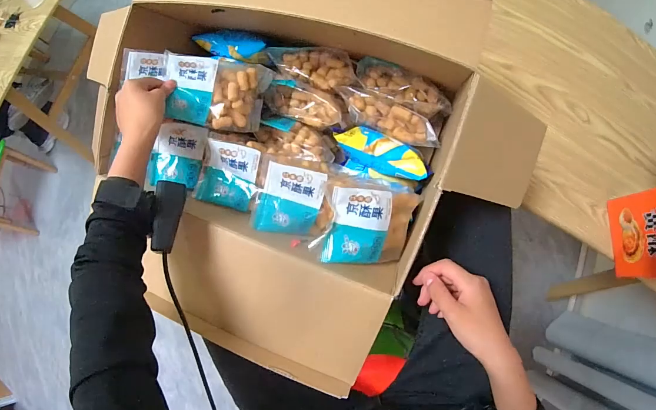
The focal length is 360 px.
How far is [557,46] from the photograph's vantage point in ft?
1.809

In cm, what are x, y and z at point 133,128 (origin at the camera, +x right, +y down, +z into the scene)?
(-19.0, -8.1, 31.5)

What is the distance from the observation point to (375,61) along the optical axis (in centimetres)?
45.7

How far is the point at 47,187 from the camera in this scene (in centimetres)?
142.0

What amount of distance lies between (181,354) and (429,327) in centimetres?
104.6

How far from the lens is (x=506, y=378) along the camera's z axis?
11.04 inches

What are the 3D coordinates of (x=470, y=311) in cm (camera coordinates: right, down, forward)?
(13.1, 9.5, 30.1)

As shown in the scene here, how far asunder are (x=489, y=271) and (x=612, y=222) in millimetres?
298

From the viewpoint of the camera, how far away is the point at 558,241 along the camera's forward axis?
3.648 ft

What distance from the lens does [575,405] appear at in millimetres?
620

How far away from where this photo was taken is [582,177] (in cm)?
51.3

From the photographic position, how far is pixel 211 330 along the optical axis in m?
0.376

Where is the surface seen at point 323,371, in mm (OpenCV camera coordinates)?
(-5, 178, 358)

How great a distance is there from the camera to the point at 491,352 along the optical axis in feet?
0.954

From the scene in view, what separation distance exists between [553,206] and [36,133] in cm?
213.2
